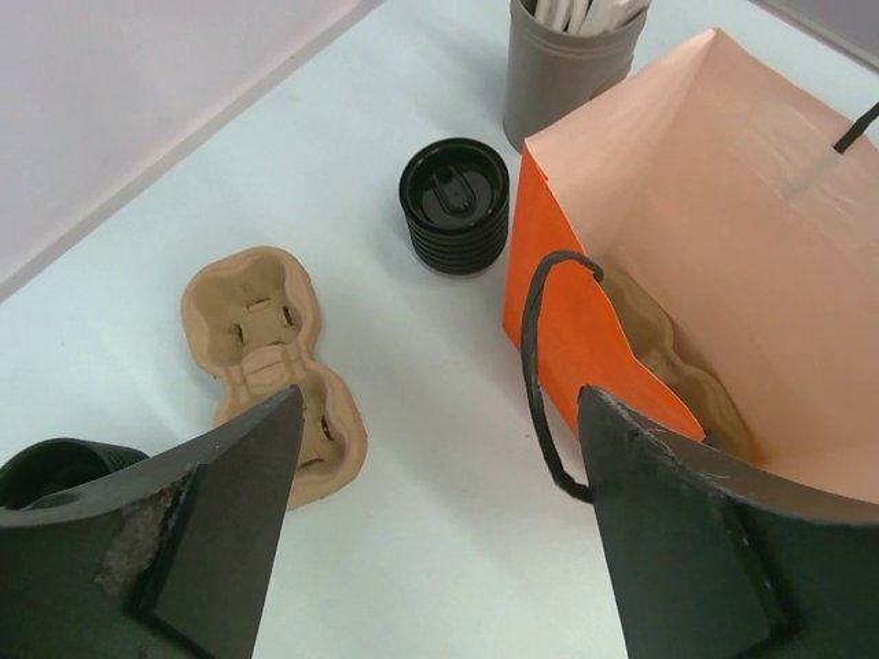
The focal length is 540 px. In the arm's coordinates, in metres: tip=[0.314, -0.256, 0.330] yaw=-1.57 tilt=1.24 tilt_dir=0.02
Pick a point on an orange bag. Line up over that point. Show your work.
Orange bag: pixel (701, 179)
Where the gripper would land: (469, 487)
Offset right in the picture ≈ 0.144 m
Offset up in the picture ≈ 0.156 m
Picture right, in the arm's axes = (cos(yaw), sin(yaw)) = (cos(-1.57), sin(-1.57)) = (0.001, -1.000)
Picture up, in the arm's axes = (-sin(yaw), cos(yaw)) = (1.000, 0.001)
Move = offset right · picture right + offset up · picture up = 0.144 · (0.001, -1.000) + 0.156 · (1.000, 0.001) = (0.156, -0.144) m
New position = tip + move = (0.314, -0.256) + (0.156, -0.144) = (0.470, -0.400) m
Distance to move = √(0.156² + (-0.144)²) = 0.212 m
Lined up to begin with (within 0.02 m)? 0.212 ≥ 0.02, so no
